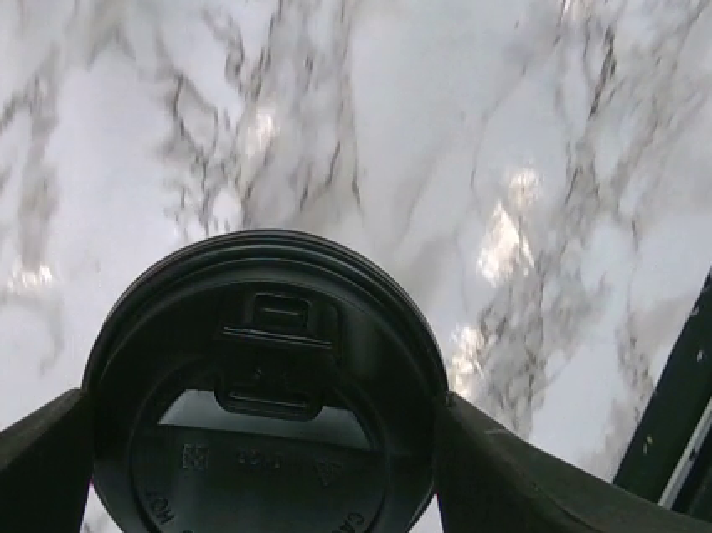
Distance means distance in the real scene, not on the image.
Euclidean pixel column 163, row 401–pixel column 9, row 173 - 6.8 inches.
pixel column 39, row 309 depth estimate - 10.7 inches.
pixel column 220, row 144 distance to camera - 10.3 inches.
